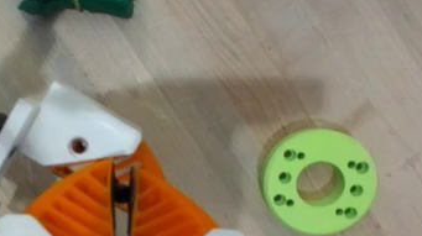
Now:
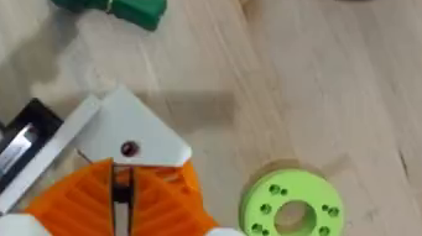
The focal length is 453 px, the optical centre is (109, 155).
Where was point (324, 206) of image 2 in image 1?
[351, 163]
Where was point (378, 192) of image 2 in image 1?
[414, 135]
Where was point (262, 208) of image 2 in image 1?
[281, 176]
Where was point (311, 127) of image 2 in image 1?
[320, 80]
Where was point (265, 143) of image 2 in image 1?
[272, 107]
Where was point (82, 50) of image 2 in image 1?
[63, 52]
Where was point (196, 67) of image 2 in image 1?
[180, 43]
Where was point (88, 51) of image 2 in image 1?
[70, 52]
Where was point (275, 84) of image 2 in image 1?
[269, 43]
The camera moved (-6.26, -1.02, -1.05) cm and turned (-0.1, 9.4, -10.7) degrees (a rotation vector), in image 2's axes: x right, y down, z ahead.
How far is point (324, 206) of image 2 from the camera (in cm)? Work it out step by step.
Match in image 1: (351, 163)
Lens distortion: small
Corrected for the turn = (351, 163) rotated by (0.1, -9.4, 10.7) degrees = (258, 197)
Disparity in x = 258 − 324 = -66 px
Pixels from centre = 258 − 109 = 149 px
Depth = (focal length × move right − pixels from centre × move ahead) ÷ disparity = (453 × (-6.26) − 149 × (-1.05)) ÷ (-66) = (-2835.78 − (-156.45)) ÷ (-66) = -2679.33 ÷ (-66) = 40.6 cm
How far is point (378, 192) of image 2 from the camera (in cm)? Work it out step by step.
Match in image 1: (414, 135)
Lens distortion: small
Corrected for the turn = (414, 135) rotated by (0.1, -9.4, 10.7) degrees = (315, 181)
Disparity in x = 315 − 378 = -63 px
Pixels from centre = 315 − 109 = 206 px
Depth = (focal length × move right − pixels from centre × move ahead) ÷ disparity = (453 × (-6.26) − 206 × (-1.05)) ÷ (-63) = (-2835.78 − (-216.3)) ÷ (-63) = -2619.48 ÷ (-63) = 41.6 cm
